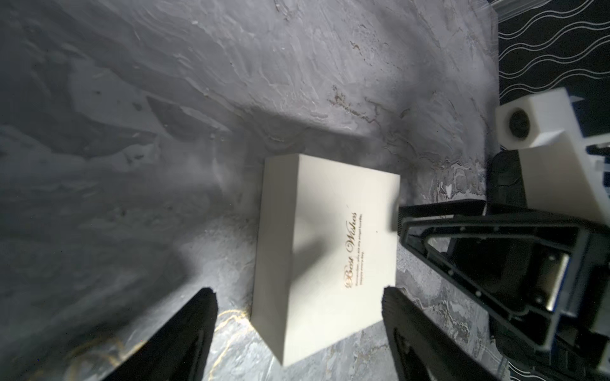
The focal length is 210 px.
**distance from fingertips to the box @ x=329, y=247?
1) 0.030 meters
2) 0.015 meters
3) 0.004 meters
4) 0.008 meters**
1) 0.030 meters

